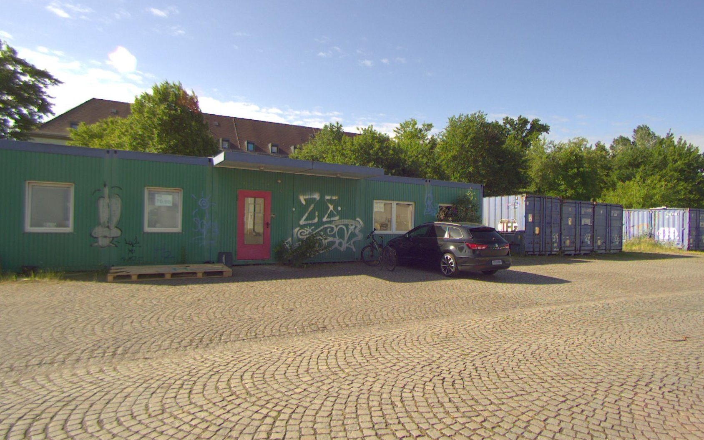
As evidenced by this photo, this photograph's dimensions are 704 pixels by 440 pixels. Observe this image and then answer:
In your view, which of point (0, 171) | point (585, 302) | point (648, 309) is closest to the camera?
point (648, 309)

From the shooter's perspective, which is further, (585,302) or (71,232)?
(71,232)

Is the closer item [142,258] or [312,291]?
[312,291]

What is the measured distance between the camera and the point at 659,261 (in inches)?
651

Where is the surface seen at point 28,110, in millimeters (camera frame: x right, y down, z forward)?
(-24010, -7808, 31687)

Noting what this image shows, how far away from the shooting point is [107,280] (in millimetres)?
9119

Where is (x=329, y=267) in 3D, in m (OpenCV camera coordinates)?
(-0.67, 1.35, 12.19)

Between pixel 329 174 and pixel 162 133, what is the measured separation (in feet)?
83.4

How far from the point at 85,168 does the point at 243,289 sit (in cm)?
554

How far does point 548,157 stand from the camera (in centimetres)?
5180

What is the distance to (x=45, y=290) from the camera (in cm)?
804

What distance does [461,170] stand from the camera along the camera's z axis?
4320cm

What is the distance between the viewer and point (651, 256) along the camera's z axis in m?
18.7

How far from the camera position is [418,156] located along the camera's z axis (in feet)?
126

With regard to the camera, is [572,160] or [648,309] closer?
[648,309]

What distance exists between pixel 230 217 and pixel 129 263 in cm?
282

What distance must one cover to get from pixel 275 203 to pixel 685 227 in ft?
85.4

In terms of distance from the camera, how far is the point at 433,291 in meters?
8.82

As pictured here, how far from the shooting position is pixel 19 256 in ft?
32.5

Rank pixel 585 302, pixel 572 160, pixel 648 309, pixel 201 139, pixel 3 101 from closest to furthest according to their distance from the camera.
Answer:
pixel 648 309
pixel 585 302
pixel 3 101
pixel 201 139
pixel 572 160

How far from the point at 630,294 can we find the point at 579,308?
279cm

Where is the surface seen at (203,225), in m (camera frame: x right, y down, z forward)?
(-4.18, 0.16, 11.83)

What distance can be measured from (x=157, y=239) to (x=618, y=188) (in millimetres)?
39284
